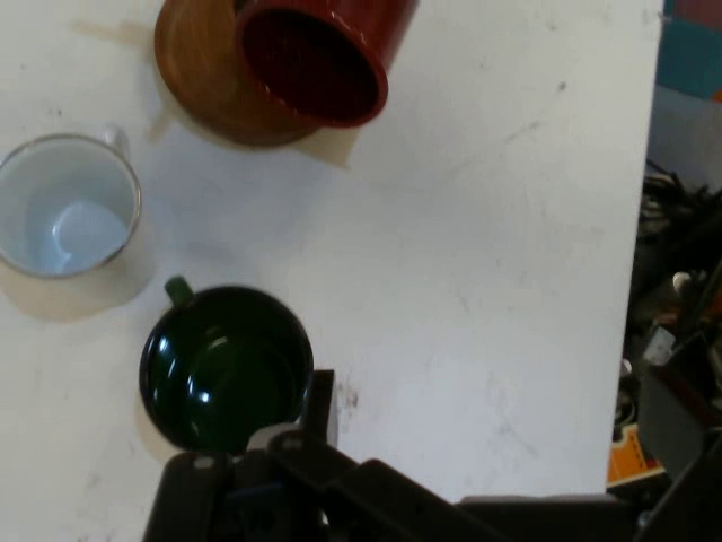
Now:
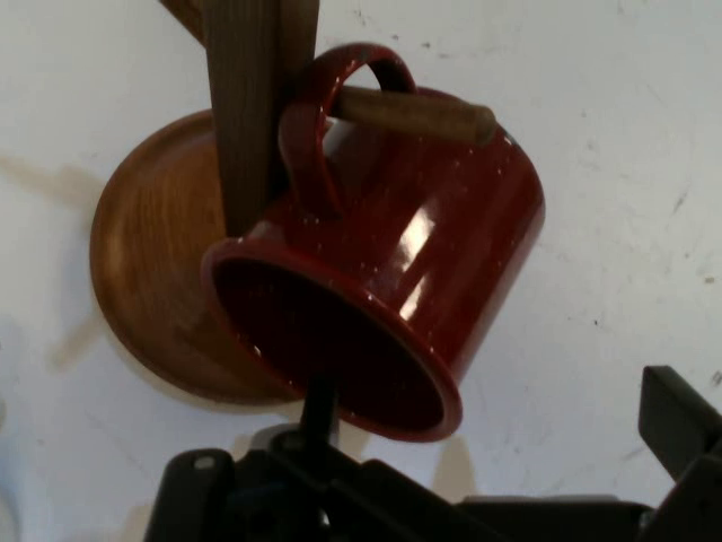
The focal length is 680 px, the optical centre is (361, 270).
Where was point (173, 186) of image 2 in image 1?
[195, 19]
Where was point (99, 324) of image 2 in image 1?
[170, 112]
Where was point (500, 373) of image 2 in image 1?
[424, 104]
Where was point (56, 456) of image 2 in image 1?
[165, 187]
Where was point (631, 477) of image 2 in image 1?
[510, 150]
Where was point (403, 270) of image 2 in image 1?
[342, 2]
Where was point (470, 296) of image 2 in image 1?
[381, 17]
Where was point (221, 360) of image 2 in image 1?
[250, 117]
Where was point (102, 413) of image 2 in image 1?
[185, 161]
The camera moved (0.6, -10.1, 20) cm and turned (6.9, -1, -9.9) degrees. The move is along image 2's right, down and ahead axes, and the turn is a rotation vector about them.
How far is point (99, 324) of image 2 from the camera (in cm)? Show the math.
In image 1: (170, 112)
Lens distortion: small
Corrected for the turn = (170, 112) rotated by (-6.9, 1, 9.9) degrees = (209, 168)
Shift in y = 168 - 324 = -156 px
Pixels from centre = 168 - 270 = -102 px
Depth = (focal length × move down - pixels from centre × move ahead) / shift = (680 × (-10.1) - (-102) × 20) / (-156) = (-6868 - (-2040)) / (-156) = -4828 / (-156) = 30.9 cm
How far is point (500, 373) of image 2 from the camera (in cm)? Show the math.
In image 1: (424, 104)
Lens distortion: small
Corrected for the turn = (424, 104) rotated by (-6.9, 1, 9.9) degrees = (455, 202)
Shift in y = 202 - 373 = -171 px
Pixels from centre = 202 - 270 = -68 px
Depth = (focal length × move down - pixels from centre × move ahead) / shift = (680 × (-10.1) - (-68) × 20) / (-171) = (-6868 - (-1360)) / (-171) = -5508 / (-171) = 32.2 cm
